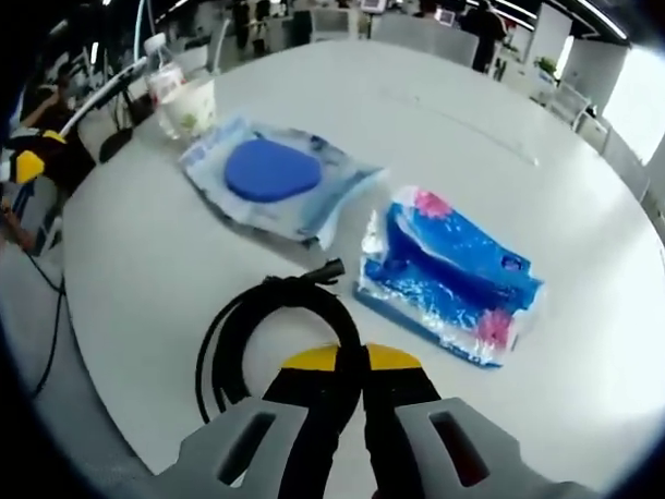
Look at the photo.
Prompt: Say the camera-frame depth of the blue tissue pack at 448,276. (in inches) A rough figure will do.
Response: 6 in

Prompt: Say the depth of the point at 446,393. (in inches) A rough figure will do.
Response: 5 in

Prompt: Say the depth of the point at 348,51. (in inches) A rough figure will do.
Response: 20 in

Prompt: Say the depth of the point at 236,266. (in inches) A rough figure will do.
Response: 7 in

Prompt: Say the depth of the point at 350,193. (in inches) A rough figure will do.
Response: 6 in

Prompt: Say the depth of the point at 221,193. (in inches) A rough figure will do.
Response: 8 in

